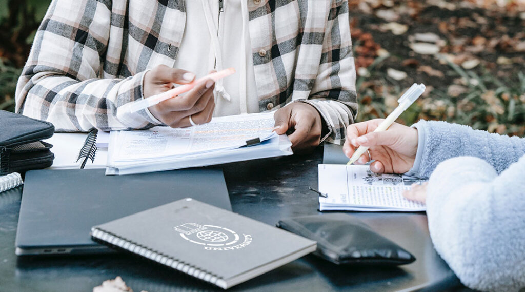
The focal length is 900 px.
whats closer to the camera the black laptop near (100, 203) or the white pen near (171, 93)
The black laptop.
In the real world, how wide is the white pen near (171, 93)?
About 1 cm.
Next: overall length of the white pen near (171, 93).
About 19 cm.
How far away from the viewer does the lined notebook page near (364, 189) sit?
About 131 cm.
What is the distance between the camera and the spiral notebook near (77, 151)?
About 143 cm.
